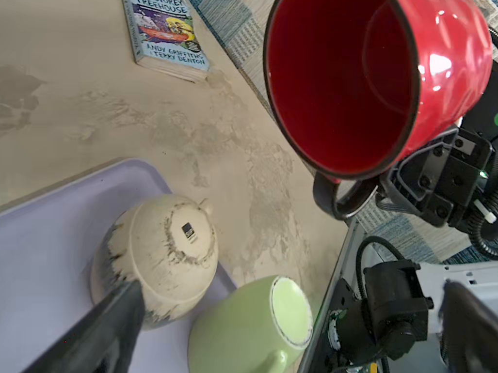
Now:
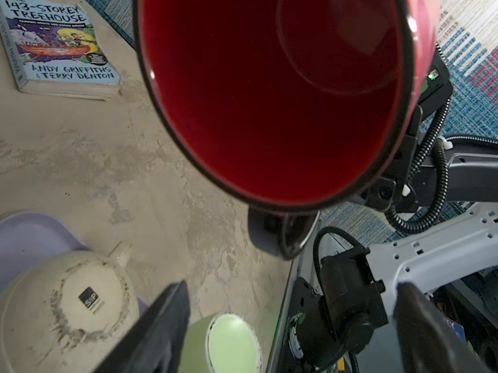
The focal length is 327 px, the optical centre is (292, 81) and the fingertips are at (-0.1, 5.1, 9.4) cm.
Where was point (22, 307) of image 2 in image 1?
[144, 223]
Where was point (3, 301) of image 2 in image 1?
[130, 216]
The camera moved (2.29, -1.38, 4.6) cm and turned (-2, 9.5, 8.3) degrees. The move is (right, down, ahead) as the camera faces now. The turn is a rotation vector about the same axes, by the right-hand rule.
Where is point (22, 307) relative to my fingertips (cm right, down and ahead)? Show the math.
Match in image 1: (144, 223)
Lens distortion: small
With the camera's turn undone = (144, 223) rotated by (2, -9.5, -8.3) degrees = (100, 247)
Disparity in x = 100 - 22 = 78 px
Pixels from centre = 100 - 292 = -192 px
Depth = (focal length · move right - pixels from centre · move ahead) / disparity = (327 · 2.29 - (-192) · 4.6) / 78 = (748.83 - (-883.2)) / 78 = 1632.03 / 78 = 20.9 cm
Right of the camera ≈ -17.3 cm
Down from the camera ≈ 13.6 cm
Offset = (right, down, depth) - fingertips = (-17.3, 13.6, 20.9) - (-0.1, 5.1, 9.4) = (-17.2, 8.5, 11.5) cm
If I closed now, would that point be between the fingertips? no
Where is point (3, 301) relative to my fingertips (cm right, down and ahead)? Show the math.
Match in image 1: (130, 216)
Lens distortion: small
With the camera's turn undone = (130, 216) rotated by (2, -9.5, -8.3) degrees = (83, 243)
Disparity in x = 83 - 3 = 80 px
Pixels from centre = 83 - 292 = -209 px
Depth = (focal length · move right - pixels from centre · move ahead) / disparity = (327 · 2.29 - (-209) · 4.6) / 80 = (748.83 - (-961.4)) / 80 = 1710.23 / 80 = 21.4 cm
Right of the camera ≈ -19.0 cm
Down from the camera ≈ 13.6 cm
Offset = (right, down, depth) - fingertips = (-19.0, 13.6, 21.4) - (-0.1, 5.1, 9.4) = (-18.9, 8.5, 12.0) cm
If I closed now, would that point be between the fingertips? no
